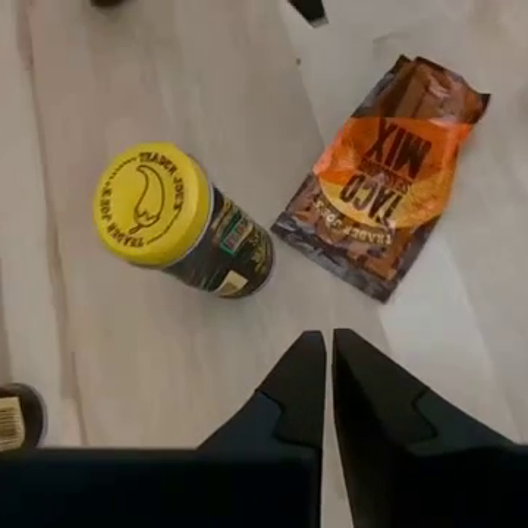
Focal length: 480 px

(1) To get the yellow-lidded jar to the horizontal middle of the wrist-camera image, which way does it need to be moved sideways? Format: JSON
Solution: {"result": "right"}
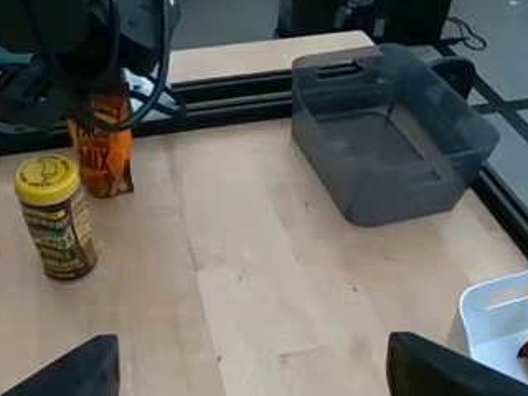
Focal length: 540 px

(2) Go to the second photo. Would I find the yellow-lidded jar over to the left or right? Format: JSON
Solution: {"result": "left"}
